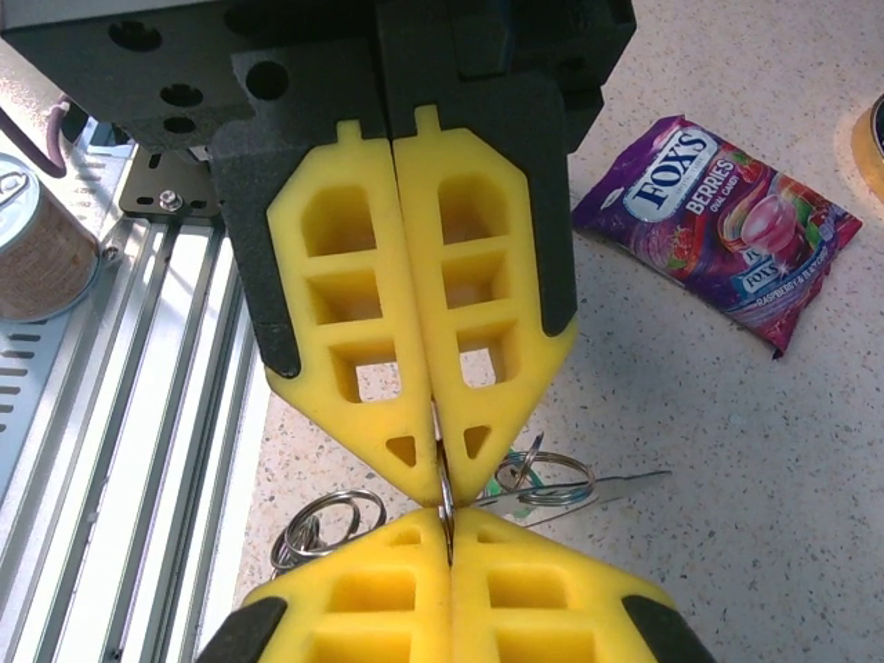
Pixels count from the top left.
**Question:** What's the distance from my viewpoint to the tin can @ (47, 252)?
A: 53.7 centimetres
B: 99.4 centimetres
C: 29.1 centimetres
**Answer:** C

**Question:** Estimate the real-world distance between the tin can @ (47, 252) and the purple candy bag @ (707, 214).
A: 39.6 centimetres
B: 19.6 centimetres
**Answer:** A

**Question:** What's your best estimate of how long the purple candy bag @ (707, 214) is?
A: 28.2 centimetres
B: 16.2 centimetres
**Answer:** B

